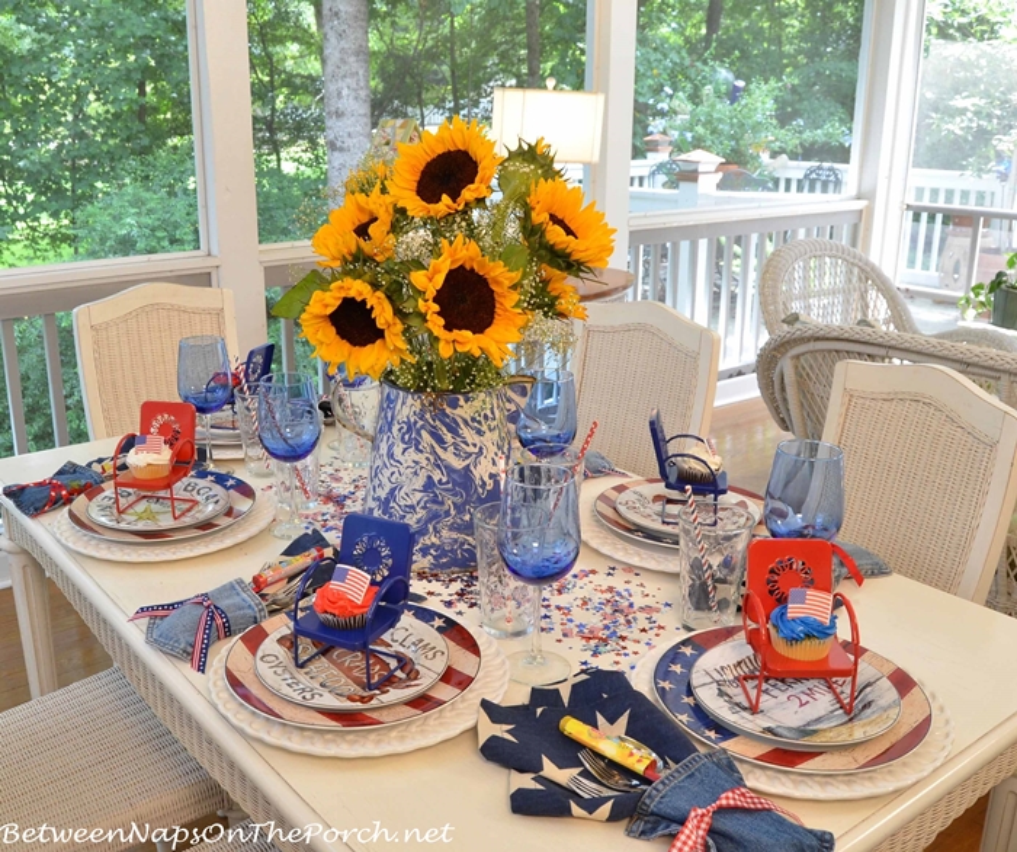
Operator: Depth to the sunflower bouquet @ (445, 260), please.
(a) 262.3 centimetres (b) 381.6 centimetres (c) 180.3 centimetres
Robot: (c)
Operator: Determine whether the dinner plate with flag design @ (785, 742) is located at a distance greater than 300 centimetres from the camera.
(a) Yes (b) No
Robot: (b)
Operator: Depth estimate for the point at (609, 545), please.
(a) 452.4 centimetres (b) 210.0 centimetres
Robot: (b)
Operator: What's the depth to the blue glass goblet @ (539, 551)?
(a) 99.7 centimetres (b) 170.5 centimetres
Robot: (b)
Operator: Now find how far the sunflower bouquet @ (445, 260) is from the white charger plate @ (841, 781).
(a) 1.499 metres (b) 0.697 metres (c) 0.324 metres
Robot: (b)
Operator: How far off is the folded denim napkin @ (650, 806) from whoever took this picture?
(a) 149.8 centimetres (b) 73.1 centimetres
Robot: (a)
